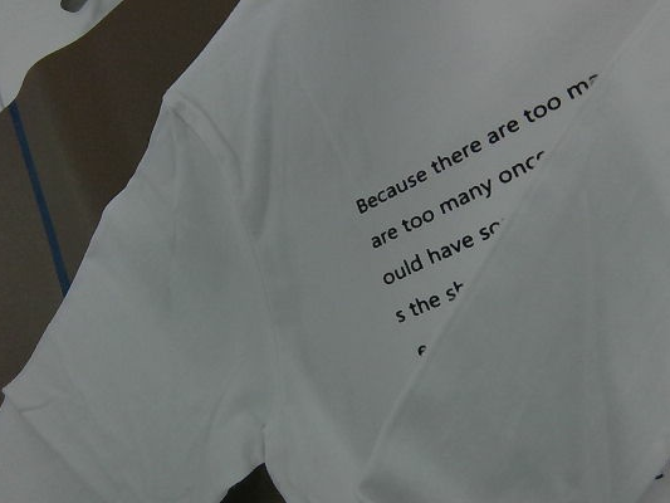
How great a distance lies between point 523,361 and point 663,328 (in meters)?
0.069

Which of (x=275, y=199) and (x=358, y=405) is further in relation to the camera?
(x=275, y=199)

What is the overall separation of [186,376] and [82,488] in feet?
0.423

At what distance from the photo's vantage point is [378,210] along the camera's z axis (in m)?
0.342

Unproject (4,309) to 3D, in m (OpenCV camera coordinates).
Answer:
(-0.276, 0.049, 0.482)

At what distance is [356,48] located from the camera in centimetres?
35.9

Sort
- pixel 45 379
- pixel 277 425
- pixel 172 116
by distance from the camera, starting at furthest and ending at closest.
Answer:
pixel 45 379 → pixel 172 116 → pixel 277 425

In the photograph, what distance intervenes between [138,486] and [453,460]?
26.1 cm

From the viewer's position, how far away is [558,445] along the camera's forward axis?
25.9 cm

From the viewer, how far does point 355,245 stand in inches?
13.68

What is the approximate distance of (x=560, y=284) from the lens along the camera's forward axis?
279 millimetres

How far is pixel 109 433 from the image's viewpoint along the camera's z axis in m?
0.417

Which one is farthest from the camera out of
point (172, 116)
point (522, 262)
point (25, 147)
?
point (25, 147)

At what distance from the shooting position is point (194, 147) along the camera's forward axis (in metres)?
0.408

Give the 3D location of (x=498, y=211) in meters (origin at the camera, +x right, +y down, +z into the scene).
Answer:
(0.087, -0.021, 0.312)

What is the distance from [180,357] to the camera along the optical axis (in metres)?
0.396

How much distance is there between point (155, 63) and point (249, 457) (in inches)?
11.33

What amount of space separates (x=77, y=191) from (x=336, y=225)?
229mm

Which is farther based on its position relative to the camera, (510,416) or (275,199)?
(275,199)

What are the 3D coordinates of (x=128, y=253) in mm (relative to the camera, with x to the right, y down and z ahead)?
(-151, 1, 424)

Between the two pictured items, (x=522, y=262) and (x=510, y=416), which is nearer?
(x=510, y=416)

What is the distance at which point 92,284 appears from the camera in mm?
437

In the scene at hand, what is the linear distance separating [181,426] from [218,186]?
0.539ft
